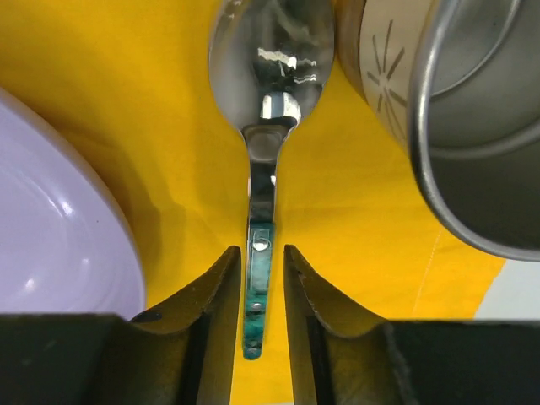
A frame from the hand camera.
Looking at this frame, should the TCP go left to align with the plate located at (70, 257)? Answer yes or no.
yes
